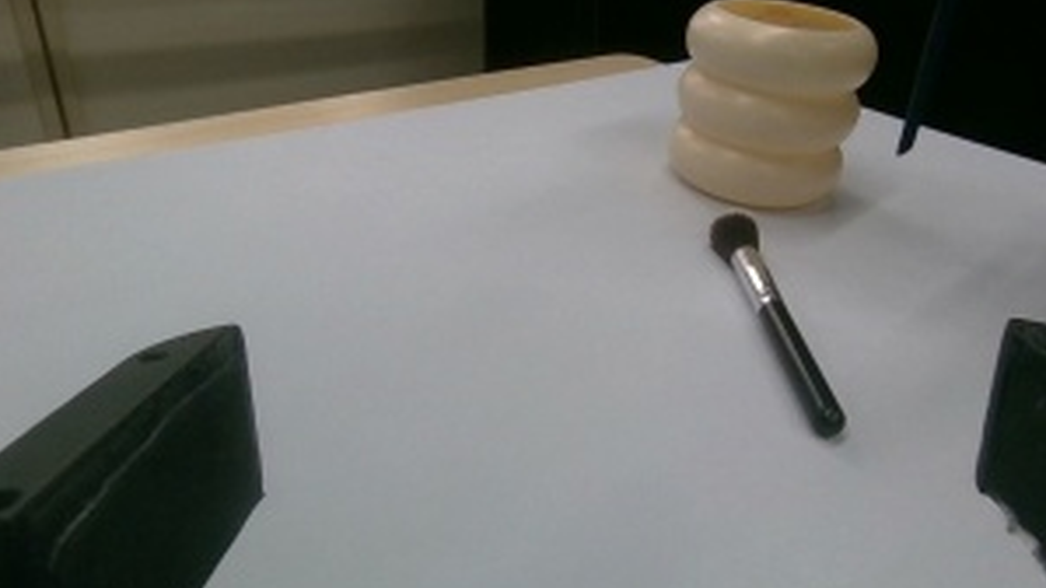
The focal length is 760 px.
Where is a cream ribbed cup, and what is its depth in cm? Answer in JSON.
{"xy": [774, 75], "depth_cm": 38.9}
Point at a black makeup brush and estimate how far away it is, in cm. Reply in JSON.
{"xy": [736, 232], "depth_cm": 37.1}
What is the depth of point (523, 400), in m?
0.270
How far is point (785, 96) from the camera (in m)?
0.396
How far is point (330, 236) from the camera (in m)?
0.358
